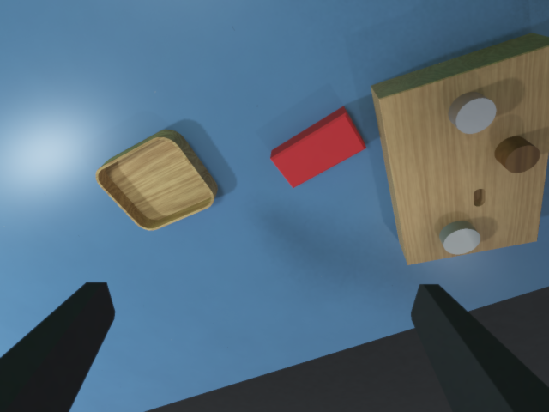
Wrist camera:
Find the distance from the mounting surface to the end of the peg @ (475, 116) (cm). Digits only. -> 1.0
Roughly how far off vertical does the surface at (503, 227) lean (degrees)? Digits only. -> 90
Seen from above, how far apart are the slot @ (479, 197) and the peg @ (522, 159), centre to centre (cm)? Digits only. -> 3.1
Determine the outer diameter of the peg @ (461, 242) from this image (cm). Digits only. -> 2.1
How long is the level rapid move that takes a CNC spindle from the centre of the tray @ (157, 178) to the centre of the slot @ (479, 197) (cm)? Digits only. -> 20.2
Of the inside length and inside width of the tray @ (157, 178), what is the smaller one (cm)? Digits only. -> 5.4
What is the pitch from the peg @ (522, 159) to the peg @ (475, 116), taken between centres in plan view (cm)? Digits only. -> 3.6
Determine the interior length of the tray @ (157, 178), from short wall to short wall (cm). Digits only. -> 6.4
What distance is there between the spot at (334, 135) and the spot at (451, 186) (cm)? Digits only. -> 7.5
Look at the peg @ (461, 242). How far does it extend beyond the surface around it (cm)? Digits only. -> 0.8
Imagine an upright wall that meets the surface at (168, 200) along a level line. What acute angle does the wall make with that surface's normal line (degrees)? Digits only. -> 0
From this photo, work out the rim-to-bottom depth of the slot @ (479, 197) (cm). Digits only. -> 0.6
